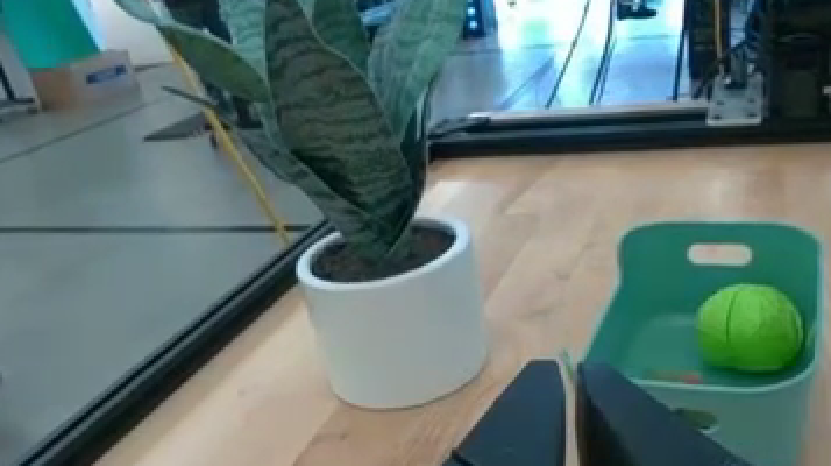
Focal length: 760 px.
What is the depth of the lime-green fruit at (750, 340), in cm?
37.1
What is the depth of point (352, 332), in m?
0.382
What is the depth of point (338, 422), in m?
0.397
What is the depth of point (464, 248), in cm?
39.1
